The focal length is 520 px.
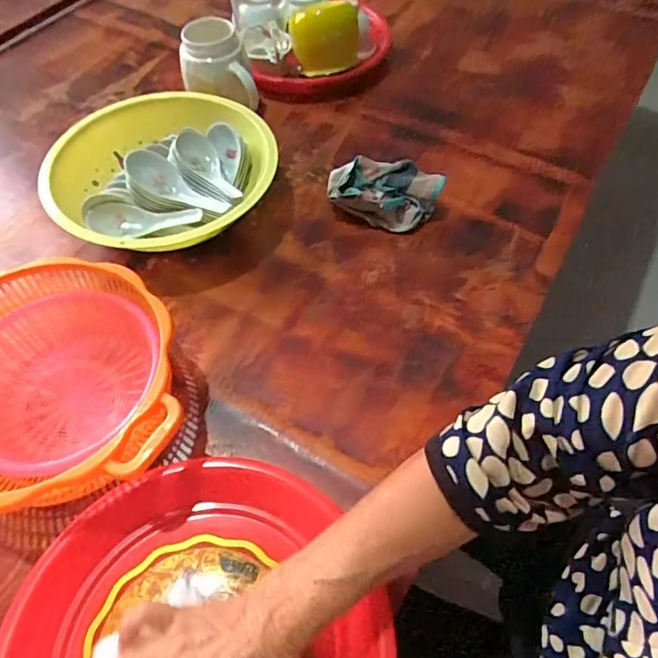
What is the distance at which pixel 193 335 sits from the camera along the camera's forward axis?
51.9 centimetres

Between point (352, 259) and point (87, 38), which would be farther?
point (87, 38)

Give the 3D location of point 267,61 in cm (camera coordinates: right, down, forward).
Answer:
(-8.4, -36.3, 71.0)

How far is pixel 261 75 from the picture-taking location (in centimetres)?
71.2

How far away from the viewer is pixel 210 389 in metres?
0.490

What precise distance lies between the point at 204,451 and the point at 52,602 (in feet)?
0.507

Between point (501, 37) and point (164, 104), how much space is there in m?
0.495

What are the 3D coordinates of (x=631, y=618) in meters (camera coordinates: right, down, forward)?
(0.176, 0.169, 0.304)

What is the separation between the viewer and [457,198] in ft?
2.039

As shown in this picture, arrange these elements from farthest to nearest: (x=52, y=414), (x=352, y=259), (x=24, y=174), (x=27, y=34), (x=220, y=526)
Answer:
(x=27, y=34)
(x=24, y=174)
(x=352, y=259)
(x=52, y=414)
(x=220, y=526)

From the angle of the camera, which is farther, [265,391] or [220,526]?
[265,391]

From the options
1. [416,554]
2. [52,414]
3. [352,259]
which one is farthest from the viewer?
[352,259]

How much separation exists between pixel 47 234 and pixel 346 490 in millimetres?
442

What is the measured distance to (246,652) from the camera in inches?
12.09

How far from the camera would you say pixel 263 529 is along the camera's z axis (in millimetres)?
416

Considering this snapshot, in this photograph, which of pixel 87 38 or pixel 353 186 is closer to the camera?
pixel 353 186

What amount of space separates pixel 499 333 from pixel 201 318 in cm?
29.8

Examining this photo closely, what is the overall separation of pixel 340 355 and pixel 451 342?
0.111 meters

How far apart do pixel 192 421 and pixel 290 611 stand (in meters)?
0.207

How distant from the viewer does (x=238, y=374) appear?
496 mm

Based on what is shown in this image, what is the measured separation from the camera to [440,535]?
1.039ft

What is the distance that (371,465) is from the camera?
17.52 inches

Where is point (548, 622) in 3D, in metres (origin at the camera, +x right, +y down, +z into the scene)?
(0.170, 0.228, 0.405)
